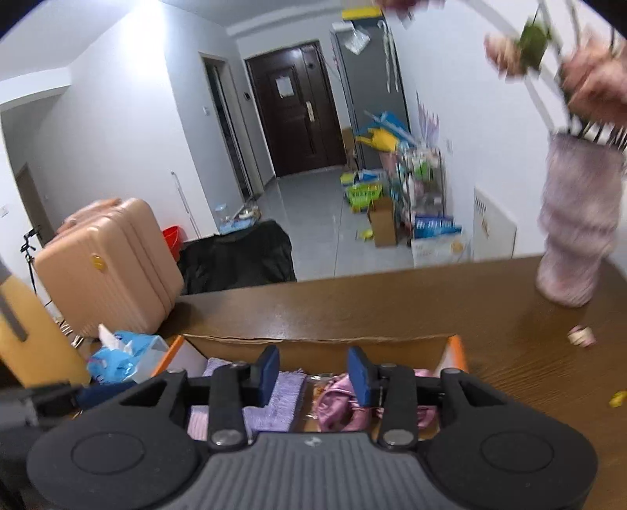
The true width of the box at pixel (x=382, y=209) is 17.0 cm.
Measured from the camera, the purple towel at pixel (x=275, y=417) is 27.4 cm away.
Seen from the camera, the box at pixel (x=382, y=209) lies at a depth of 192.7 cm.
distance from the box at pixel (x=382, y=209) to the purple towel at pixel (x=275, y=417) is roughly 184.2 cm
